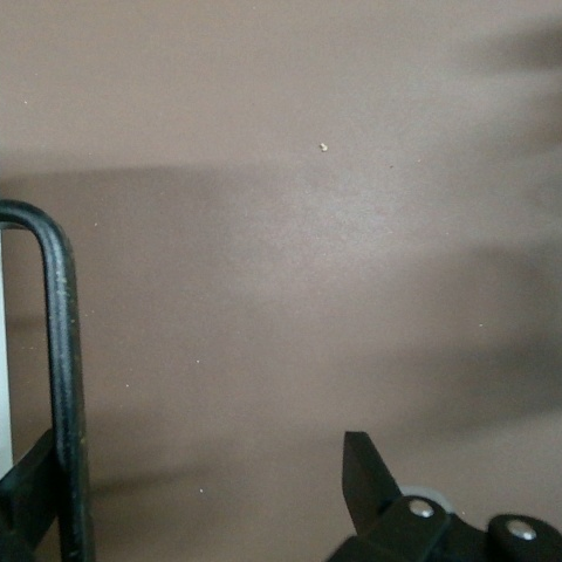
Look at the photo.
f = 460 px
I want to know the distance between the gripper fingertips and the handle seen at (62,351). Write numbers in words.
seven centimetres

